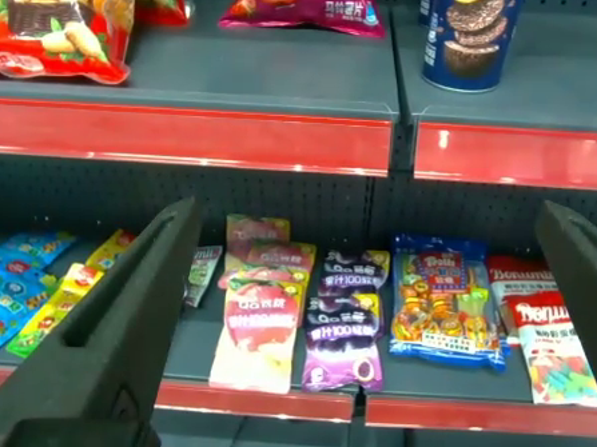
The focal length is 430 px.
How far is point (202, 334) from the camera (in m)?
0.651
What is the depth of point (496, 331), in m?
0.643
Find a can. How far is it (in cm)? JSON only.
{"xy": [474, 11], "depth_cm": 30.7}
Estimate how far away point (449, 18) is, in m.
0.322
